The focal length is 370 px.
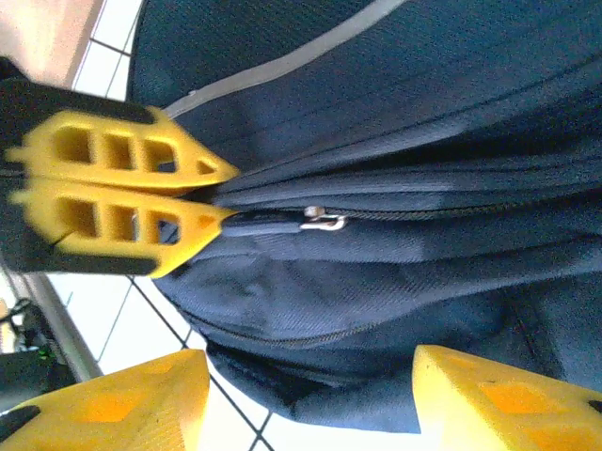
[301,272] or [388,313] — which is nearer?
[388,313]

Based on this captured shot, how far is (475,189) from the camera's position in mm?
93

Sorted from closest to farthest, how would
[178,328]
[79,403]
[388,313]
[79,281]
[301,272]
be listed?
1. [79,403]
2. [388,313]
3. [301,272]
4. [178,328]
5. [79,281]

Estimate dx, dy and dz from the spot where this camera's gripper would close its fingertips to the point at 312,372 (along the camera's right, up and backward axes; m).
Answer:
(0.003, -0.027, -0.065)

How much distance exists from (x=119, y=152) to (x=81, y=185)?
1.8 centimetres

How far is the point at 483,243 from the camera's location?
0.316 ft

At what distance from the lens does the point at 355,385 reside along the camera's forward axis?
14.6 centimetres

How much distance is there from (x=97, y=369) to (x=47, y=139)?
358mm

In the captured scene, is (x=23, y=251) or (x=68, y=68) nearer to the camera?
(x=23, y=251)

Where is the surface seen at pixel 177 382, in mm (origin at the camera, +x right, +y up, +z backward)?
(-25, -31, -73)

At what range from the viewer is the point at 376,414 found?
137 millimetres

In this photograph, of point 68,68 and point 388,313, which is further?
point 68,68

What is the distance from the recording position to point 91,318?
40.3 cm

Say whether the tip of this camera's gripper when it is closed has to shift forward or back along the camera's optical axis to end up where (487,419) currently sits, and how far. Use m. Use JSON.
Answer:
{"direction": "back", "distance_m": 0.035}

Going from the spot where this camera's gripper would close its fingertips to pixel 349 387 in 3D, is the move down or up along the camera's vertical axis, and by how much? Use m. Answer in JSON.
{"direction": "down", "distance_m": 0.028}

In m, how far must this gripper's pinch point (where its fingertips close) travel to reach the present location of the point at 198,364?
0.027

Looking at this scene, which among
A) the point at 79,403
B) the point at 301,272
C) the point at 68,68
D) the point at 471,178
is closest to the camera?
the point at 79,403

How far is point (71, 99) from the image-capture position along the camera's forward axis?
0.106 meters

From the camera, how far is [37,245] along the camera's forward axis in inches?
3.86

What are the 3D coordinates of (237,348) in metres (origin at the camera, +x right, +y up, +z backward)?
(-0.029, -0.055, -0.172)

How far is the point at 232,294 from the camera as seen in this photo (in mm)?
154

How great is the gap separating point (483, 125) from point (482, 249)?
3.2cm

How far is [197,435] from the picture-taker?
8.6 cm

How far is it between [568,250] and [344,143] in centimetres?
6.4

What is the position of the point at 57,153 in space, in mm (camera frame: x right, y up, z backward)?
(-68, 21, -104)

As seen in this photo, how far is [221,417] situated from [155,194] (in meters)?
0.215

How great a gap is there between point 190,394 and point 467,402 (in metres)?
0.056
